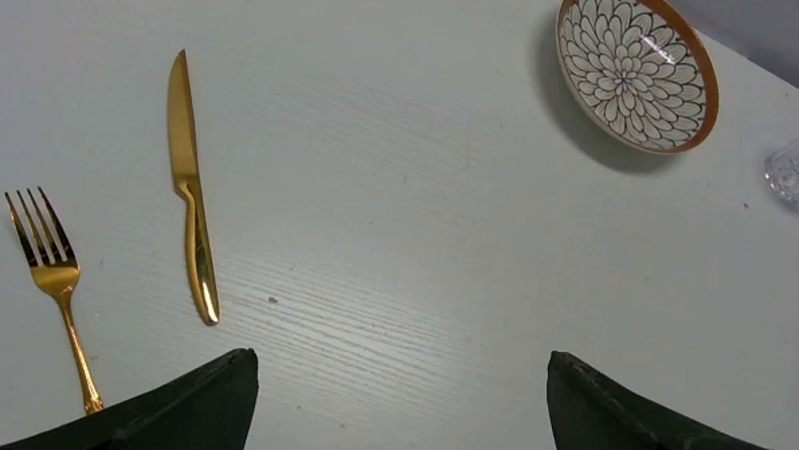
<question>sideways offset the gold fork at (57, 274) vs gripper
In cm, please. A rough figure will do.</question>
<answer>23 to the left</answer>
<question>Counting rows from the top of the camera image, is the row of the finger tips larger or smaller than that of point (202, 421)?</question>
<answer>smaller</answer>
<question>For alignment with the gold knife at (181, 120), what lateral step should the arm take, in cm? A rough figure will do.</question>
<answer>17 to the left</answer>
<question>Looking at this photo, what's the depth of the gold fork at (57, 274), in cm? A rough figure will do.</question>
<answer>34</answer>
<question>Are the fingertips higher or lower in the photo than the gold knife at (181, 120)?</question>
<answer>lower</answer>
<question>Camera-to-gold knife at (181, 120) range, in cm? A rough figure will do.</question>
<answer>39</answer>
